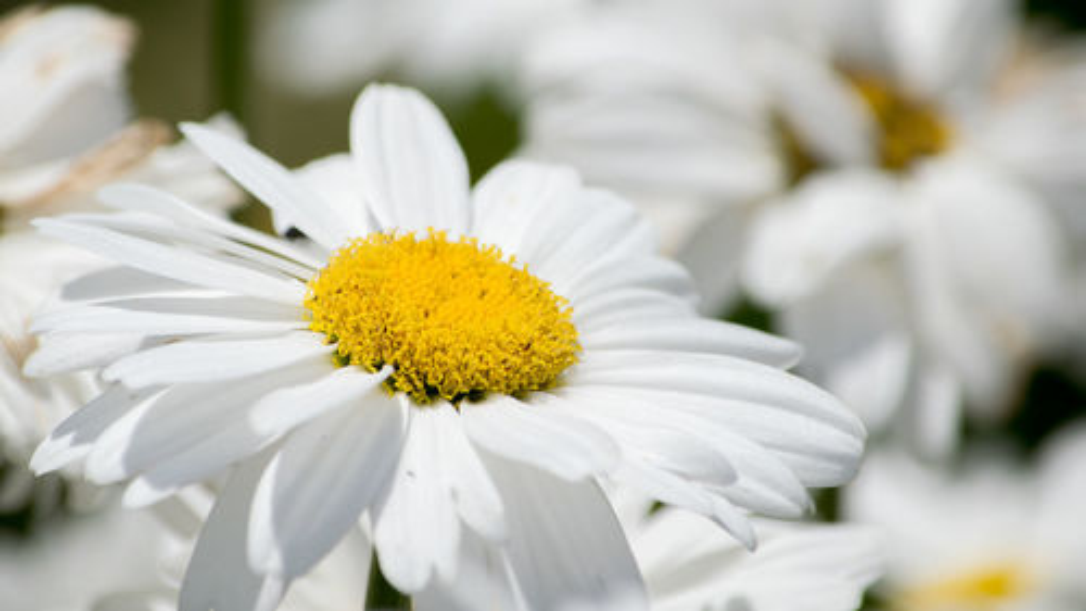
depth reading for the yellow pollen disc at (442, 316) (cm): 21
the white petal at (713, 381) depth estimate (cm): 21
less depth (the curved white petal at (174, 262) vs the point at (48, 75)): curved white petal at (174, 262)
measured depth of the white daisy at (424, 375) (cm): 21
